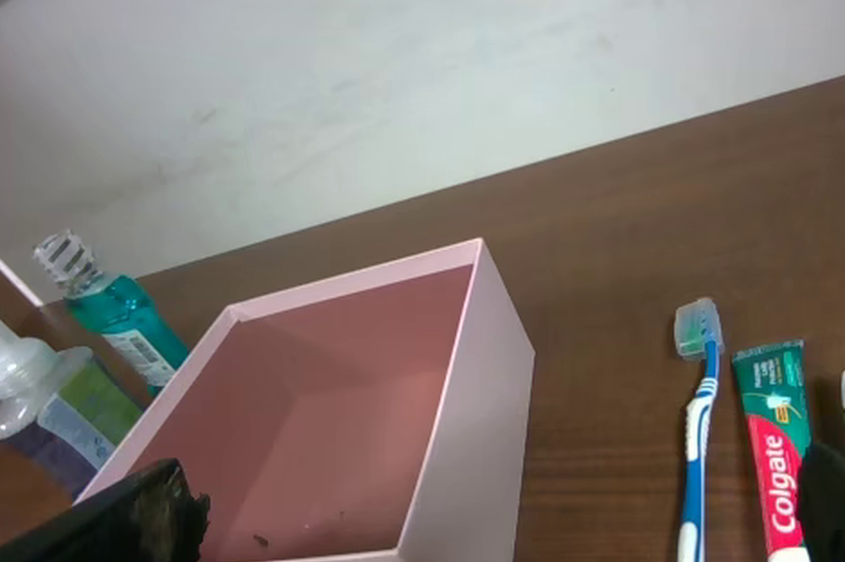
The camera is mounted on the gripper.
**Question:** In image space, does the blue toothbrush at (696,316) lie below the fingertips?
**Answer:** No.

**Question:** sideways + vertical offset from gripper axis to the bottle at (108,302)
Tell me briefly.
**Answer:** Go 26.3 cm left and 12.0 cm down.

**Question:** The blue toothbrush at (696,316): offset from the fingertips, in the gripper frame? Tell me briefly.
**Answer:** Move 12.7 cm right, 8.7 cm down and 22.1 cm forward.

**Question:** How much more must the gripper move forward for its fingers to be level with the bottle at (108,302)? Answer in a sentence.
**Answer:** The forward distance from the fingertips along the tool axis to the bottle at (108,302) is 29.9 cm.

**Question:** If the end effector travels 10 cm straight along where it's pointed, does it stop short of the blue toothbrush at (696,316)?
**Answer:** Yes

